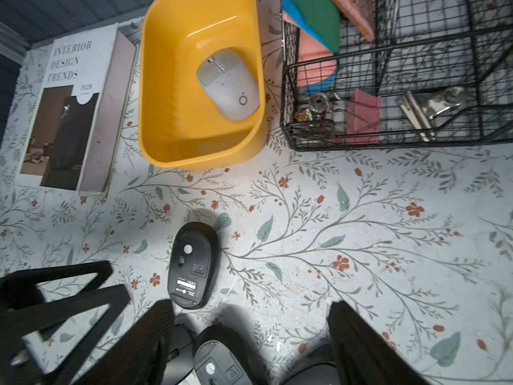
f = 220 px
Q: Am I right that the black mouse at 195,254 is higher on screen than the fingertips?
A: yes
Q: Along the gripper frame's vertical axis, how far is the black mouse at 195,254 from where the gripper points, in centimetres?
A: 9.3 down
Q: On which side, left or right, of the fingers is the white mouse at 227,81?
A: left
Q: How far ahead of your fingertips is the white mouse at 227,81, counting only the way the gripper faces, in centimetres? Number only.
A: 23.7
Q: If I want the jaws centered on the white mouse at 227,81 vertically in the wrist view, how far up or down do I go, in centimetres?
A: 7.9 up
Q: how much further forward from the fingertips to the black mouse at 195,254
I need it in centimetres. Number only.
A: 13.5
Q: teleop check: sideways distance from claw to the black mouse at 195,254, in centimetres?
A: 7.1 to the left
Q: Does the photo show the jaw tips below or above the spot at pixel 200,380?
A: above
